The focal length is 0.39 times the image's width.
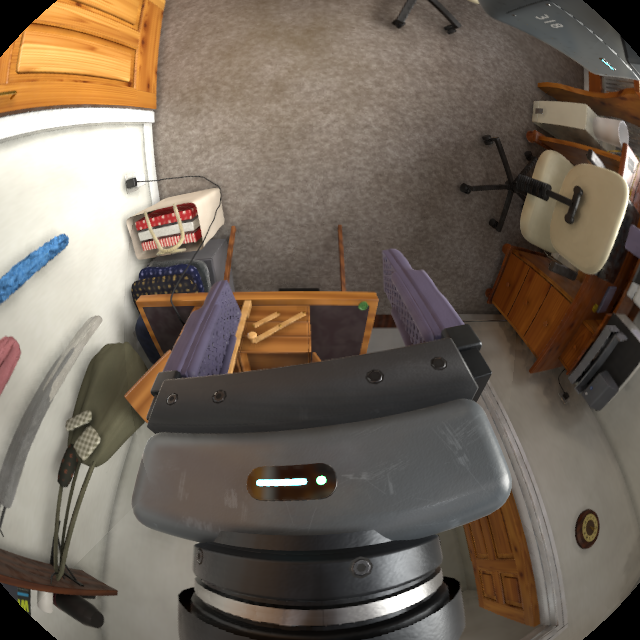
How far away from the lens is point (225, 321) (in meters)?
0.134

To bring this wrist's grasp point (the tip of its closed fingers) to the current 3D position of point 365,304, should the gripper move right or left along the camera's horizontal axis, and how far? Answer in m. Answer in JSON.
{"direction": "right", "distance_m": 0.133}

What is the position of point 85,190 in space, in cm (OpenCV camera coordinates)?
(-80.4, -44.4, 49.9)

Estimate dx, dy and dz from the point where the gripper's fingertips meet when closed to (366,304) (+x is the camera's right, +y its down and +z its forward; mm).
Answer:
(136, -20, 524)

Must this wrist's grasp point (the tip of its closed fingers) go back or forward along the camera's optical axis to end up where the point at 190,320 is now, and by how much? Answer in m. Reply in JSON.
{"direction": "back", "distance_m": 0.036}

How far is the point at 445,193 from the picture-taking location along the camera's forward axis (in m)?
1.070

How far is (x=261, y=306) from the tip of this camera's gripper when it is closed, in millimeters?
528

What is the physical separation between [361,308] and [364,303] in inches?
0.70

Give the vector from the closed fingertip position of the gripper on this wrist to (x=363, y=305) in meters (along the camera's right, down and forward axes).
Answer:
(0.128, -0.017, 0.526)

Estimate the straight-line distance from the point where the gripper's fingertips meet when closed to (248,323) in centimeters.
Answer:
48.0

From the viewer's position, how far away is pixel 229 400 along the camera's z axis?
0.063 metres

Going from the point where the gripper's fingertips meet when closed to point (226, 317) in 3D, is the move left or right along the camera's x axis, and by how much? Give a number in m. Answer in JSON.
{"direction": "left", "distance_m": 0.046}

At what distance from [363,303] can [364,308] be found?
0.057 feet

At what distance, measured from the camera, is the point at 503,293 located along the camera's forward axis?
1270 mm

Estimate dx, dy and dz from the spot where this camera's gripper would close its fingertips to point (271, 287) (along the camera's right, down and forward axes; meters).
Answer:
(-0.266, -0.161, 1.235)

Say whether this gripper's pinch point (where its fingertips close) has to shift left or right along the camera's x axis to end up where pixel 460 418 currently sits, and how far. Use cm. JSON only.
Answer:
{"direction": "right", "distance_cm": 4.0}

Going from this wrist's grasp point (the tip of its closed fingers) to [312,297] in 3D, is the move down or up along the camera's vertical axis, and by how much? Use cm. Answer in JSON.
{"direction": "up", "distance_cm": 3.7}

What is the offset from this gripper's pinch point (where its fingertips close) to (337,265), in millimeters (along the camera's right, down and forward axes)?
(103, -272, 1172)

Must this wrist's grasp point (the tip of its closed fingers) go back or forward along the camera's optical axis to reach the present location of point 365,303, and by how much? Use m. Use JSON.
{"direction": "forward", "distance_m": 0.522}

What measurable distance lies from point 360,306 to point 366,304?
17 mm
